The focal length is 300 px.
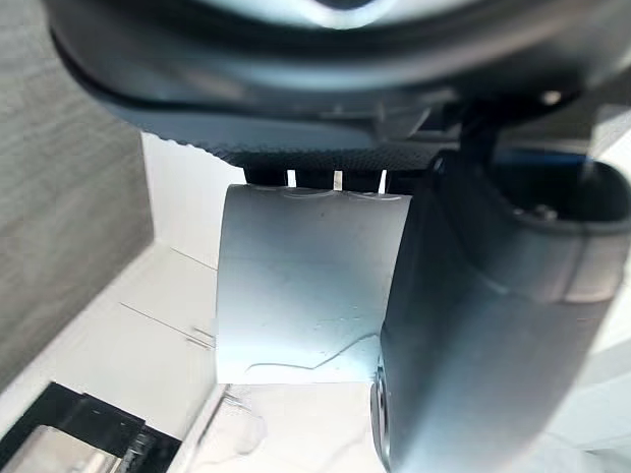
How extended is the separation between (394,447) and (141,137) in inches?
64.26

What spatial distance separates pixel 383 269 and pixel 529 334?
0.163ft

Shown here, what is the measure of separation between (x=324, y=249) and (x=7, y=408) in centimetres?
169.0

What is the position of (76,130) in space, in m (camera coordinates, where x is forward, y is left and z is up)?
(1.098, 0.816, 0.361)

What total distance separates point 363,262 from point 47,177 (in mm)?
1361

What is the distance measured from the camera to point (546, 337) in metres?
0.045

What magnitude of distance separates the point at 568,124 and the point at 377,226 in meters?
0.056

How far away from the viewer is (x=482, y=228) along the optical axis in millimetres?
44

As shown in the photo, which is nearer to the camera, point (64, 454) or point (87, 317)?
point (64, 454)

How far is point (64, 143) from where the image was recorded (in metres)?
1.078

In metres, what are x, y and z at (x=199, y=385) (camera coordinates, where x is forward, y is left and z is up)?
(1.421, 0.542, -0.701)

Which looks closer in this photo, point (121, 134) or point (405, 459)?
point (405, 459)

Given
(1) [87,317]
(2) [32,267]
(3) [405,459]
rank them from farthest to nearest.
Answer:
(1) [87,317], (2) [32,267], (3) [405,459]

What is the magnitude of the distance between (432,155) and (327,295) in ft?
0.162

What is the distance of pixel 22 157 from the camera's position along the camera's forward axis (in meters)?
0.962

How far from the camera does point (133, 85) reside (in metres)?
0.050

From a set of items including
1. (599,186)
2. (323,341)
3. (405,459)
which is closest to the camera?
(599,186)

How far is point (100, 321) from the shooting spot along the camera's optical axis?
147.4cm

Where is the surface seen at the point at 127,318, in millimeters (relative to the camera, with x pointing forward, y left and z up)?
(1513, 916, -406)

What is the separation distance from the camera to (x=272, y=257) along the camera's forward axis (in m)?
0.095

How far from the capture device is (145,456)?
3.933 feet

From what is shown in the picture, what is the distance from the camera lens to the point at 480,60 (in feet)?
0.133

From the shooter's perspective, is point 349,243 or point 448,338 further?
point 349,243
